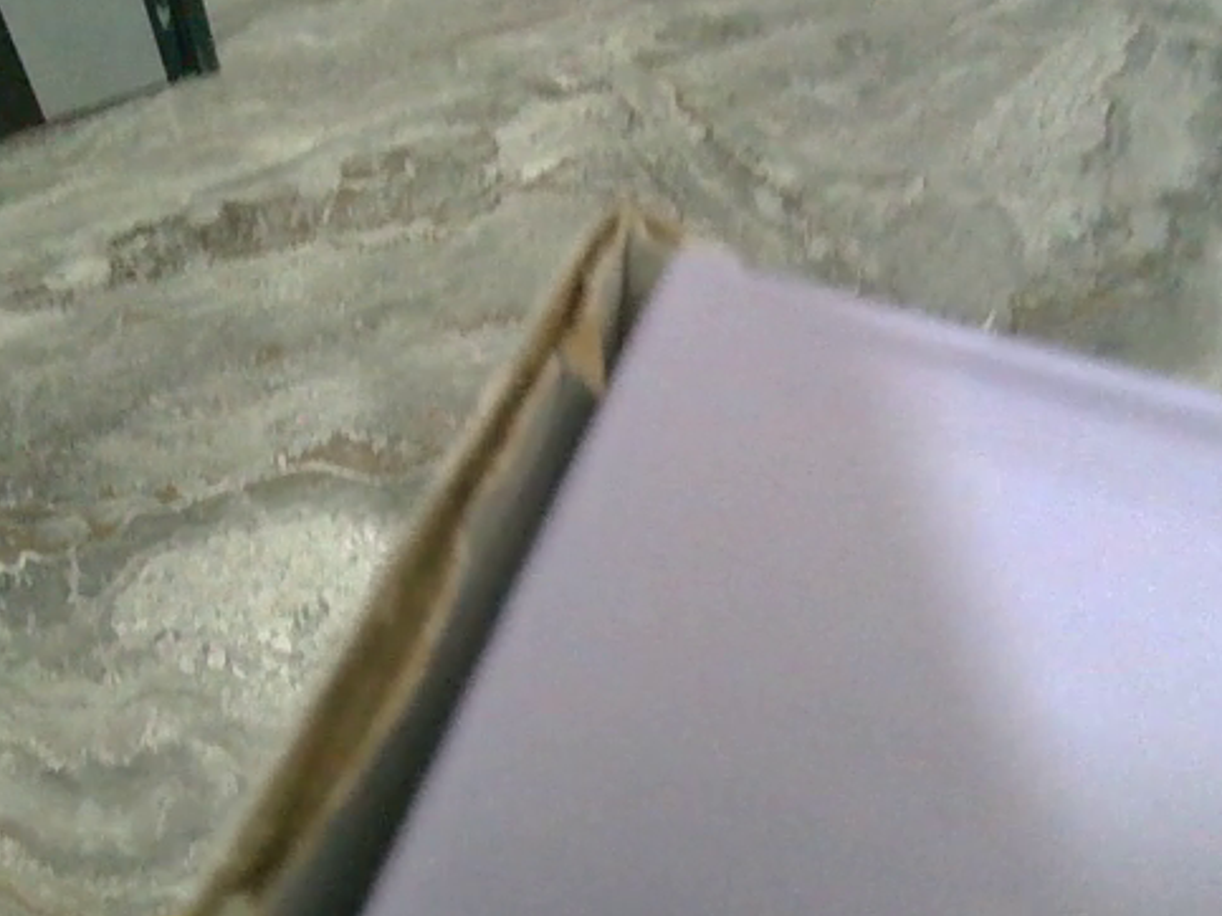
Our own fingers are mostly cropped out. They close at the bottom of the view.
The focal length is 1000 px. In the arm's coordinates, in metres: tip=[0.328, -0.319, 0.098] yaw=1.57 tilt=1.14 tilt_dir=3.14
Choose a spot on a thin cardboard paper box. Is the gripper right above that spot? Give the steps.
Thin cardboard paper box: pixel (944, 912)
Where the gripper would land: (547, 906)
Gap right in the picture ≈ 0.021 m
Gap up in the picture ≈ -0.014 m
Picture right, in the arm's axes = (cos(yaw), sin(yaw)) = (cos(1.57), sin(1.57)) = (0.001, 1.000)
Picture up, in the arm's axes = (-sin(yaw), cos(yaw)) = (-1.000, 0.001)
Move = gap right × picture right + gap up × picture up = 0.021 × (0.001, 1.000) + (-0.014) × (-1.000, 0.001) = (0.014, 0.021) m
New position = tip + move = (0.328, -0.319) + (0.014, 0.021) = (0.342, -0.298) m
Length of the move = √(0.014² + 0.021²) = 0.025 m
Lined up (within 0.02 m)? 0.025 ≥ 0.02, so no
